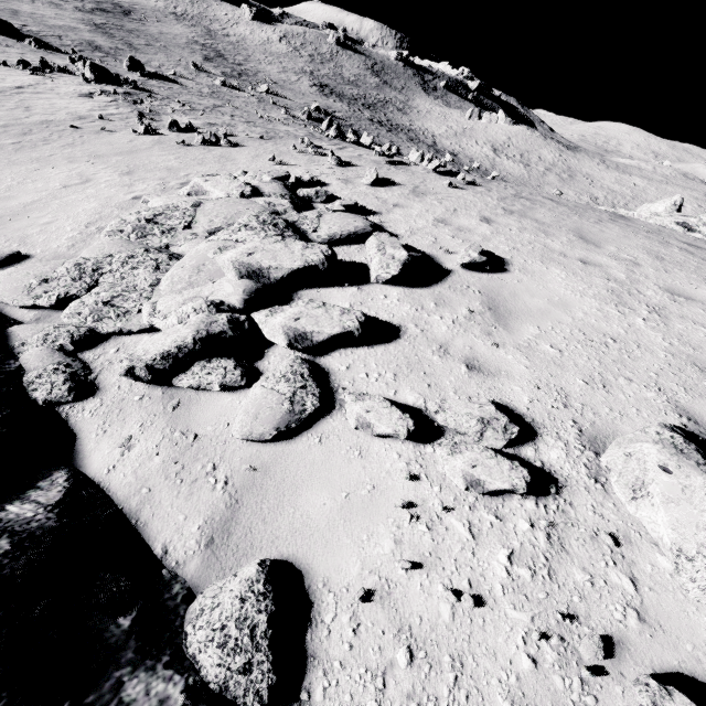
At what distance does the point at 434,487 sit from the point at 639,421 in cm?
215

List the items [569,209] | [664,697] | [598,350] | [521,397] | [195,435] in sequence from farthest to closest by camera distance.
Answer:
1. [569,209]
2. [598,350]
3. [521,397]
4. [195,435]
5. [664,697]

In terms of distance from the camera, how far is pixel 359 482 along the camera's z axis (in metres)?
2.91

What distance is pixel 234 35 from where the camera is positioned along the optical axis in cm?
7844

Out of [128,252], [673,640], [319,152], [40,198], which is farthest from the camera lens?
[319,152]

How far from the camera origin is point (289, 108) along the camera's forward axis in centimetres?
4328

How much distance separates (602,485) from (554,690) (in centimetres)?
148

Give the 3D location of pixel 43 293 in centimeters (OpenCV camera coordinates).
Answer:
(-423, -81, 482)

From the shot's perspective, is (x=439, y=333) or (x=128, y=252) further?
(x=128, y=252)

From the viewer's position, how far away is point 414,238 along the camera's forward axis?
6.79 meters

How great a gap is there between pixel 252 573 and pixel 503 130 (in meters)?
87.9

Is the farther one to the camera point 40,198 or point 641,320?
point 40,198

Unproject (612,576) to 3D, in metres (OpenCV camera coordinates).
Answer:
(1.74, 1.50, 2.37)

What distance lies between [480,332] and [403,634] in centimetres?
324

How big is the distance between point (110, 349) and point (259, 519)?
9.77ft

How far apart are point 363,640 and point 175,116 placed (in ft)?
76.6

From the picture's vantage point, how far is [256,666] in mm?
1974

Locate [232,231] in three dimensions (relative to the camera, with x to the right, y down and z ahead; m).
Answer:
(-1.98, -1.99, 5.78)

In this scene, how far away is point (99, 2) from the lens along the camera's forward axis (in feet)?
215

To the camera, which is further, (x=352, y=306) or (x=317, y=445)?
(x=352, y=306)

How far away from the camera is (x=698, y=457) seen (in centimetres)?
267

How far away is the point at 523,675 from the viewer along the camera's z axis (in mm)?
2014

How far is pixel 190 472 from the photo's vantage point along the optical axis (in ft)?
9.87
